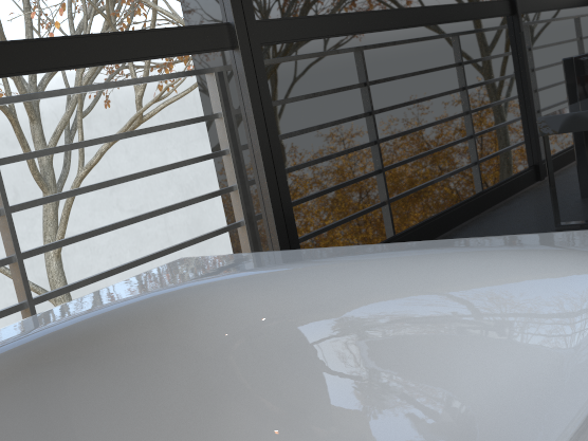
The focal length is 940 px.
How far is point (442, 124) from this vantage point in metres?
2.99

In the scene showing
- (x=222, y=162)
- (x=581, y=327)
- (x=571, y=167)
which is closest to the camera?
(x=581, y=327)

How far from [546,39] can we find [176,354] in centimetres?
160

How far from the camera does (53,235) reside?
699 inches

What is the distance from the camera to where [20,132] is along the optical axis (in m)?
17.5

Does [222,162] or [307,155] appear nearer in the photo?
[307,155]

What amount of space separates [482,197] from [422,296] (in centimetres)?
144

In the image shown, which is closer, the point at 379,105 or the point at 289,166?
the point at 379,105

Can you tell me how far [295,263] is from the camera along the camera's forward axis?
1.81 metres

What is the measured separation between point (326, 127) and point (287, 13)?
0.41 metres

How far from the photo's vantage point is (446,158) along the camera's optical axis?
3.01 metres

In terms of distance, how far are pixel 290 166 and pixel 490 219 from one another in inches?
30.5

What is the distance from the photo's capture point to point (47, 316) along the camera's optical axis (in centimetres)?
176

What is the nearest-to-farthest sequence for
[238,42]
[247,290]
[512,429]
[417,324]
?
[512,429] < [417,324] < [247,290] < [238,42]

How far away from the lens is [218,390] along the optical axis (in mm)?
1713

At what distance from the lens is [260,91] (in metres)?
3.36

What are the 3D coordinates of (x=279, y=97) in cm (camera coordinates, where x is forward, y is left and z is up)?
(333, 5, 43)

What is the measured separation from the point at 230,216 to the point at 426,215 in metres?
4.26

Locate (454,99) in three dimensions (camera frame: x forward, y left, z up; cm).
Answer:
(295, -51, 38)

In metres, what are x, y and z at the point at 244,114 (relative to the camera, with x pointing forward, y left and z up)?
(7.31, 0.38, 0.82)

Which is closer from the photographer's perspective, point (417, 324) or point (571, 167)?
point (417, 324)

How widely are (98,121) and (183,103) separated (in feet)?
1.96

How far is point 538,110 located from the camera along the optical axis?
2.80 m
